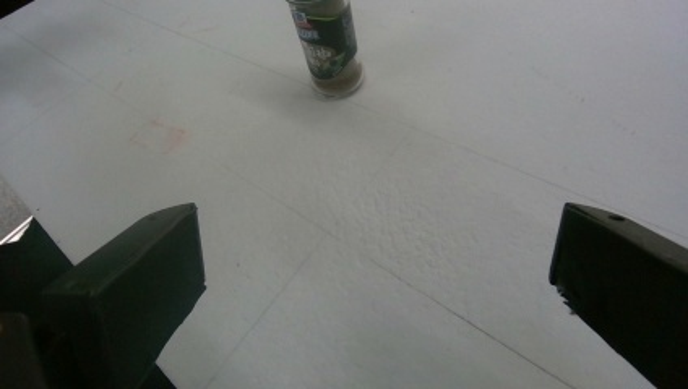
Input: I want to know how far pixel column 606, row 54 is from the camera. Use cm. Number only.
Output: 24.0
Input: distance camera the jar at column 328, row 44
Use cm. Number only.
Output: 22.4
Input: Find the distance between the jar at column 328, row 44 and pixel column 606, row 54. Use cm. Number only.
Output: 19.0
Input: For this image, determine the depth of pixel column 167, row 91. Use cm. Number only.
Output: 30.6
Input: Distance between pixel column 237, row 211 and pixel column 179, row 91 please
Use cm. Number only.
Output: 14.8
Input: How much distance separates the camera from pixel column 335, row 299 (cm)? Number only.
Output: 18.3
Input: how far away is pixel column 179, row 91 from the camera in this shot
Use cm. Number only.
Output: 30.4
